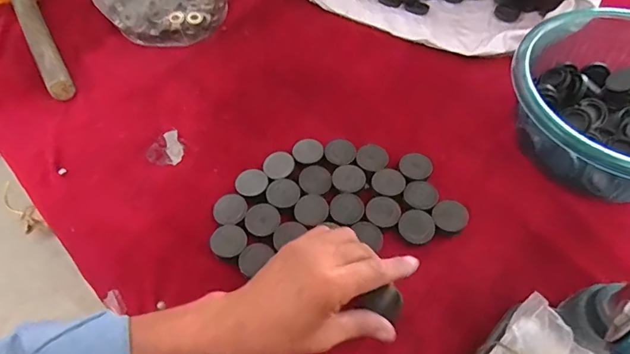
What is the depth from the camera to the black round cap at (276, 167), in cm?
45.5
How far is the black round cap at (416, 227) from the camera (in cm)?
40.6
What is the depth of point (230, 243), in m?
0.399
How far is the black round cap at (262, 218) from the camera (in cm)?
41.1
